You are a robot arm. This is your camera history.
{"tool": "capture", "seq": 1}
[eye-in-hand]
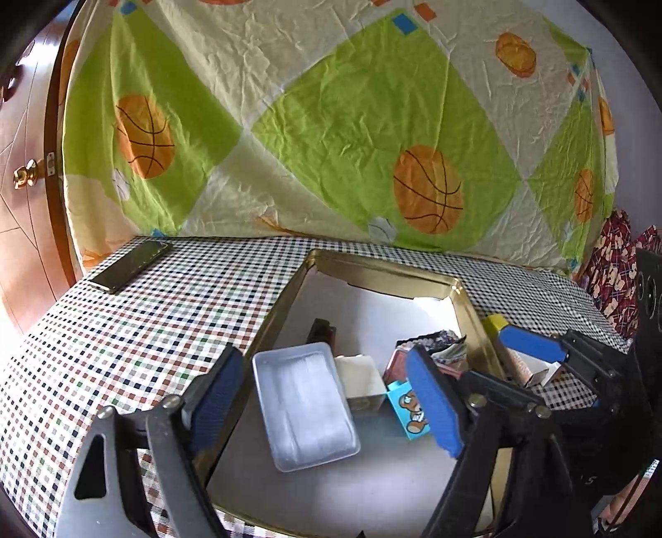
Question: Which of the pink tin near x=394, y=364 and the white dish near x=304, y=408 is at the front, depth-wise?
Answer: The white dish

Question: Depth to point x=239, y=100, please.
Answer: 30.1 cm

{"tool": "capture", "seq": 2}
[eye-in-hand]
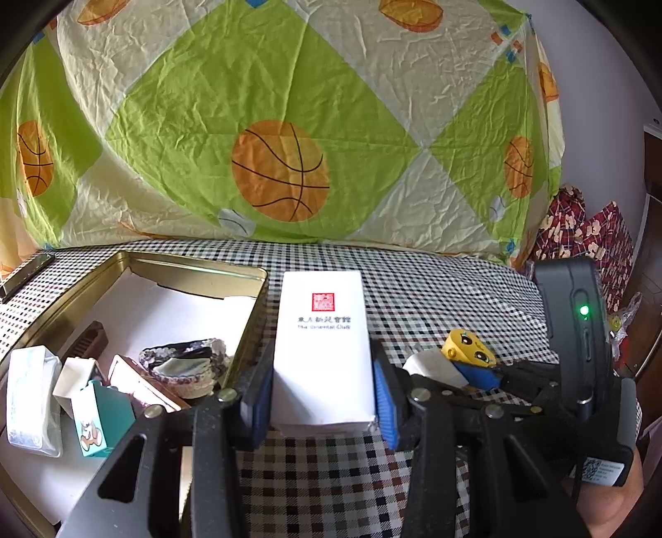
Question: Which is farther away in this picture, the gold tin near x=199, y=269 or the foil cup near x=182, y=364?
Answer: The gold tin

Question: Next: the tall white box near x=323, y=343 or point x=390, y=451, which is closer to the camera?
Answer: The tall white box near x=323, y=343

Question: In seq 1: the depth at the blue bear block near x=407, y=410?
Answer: 14.8 cm

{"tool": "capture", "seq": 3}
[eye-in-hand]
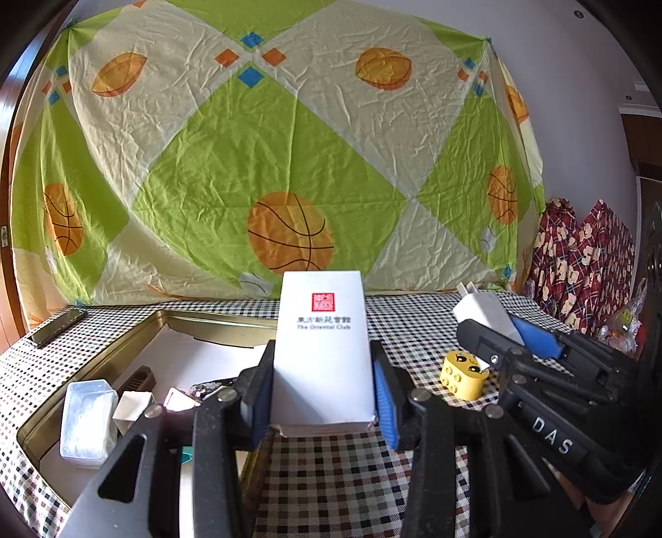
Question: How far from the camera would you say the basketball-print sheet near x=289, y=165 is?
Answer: 39.4 cm

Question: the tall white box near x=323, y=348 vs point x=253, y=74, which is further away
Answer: Point x=253, y=74

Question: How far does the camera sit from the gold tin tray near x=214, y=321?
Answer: 30.5 cm

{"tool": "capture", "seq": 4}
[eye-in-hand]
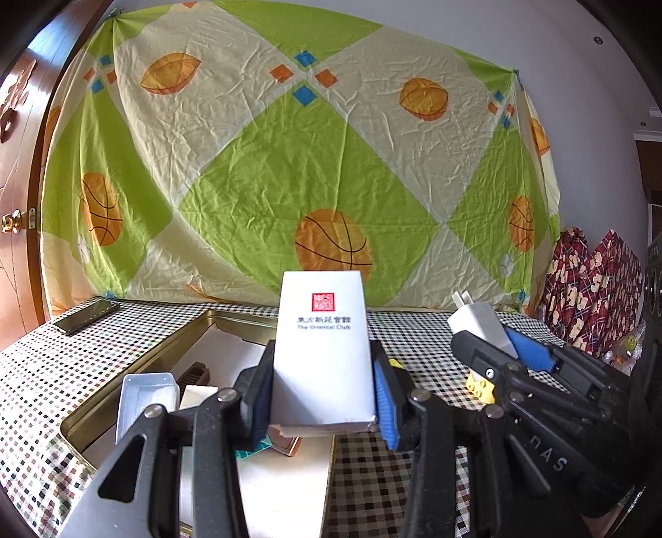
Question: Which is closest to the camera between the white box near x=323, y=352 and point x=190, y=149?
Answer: The white box near x=323, y=352

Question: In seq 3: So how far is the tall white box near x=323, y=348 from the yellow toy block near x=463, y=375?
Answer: 20.3 cm

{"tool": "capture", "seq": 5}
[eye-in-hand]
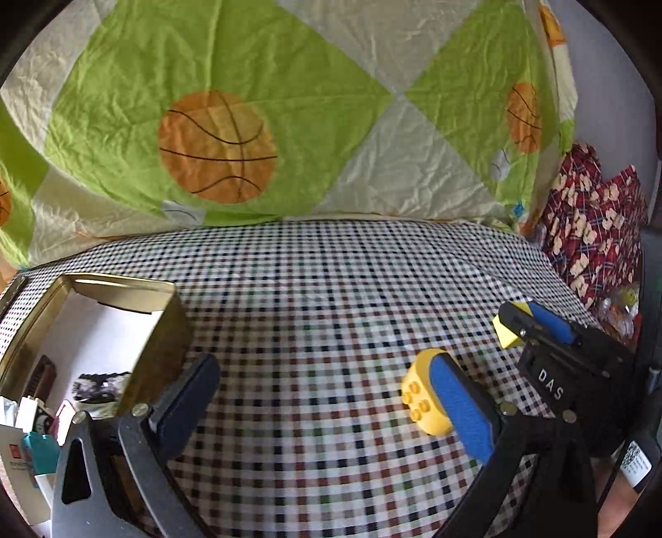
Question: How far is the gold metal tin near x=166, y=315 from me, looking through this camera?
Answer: 15.8 cm

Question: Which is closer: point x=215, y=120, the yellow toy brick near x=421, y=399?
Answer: The yellow toy brick near x=421, y=399

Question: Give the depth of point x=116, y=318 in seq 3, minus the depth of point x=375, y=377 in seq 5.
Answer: 17.1 cm

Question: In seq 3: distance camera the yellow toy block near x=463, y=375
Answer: 22.4 cm

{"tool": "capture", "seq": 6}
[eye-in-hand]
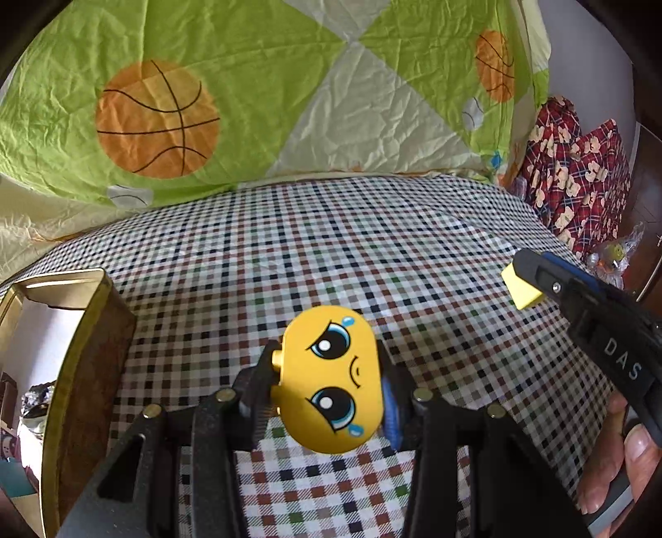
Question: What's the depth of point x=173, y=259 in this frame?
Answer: 21.6 cm

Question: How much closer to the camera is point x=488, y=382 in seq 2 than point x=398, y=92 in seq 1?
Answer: 14.8 cm

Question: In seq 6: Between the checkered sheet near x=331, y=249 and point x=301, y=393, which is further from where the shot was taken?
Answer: The checkered sheet near x=331, y=249

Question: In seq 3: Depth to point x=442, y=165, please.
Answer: 45.7 cm

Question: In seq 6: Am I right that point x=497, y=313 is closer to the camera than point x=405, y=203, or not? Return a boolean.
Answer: True

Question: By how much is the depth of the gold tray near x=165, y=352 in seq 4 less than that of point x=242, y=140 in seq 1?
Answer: 10.7 cm

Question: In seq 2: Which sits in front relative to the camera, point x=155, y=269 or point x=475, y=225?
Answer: Point x=155, y=269

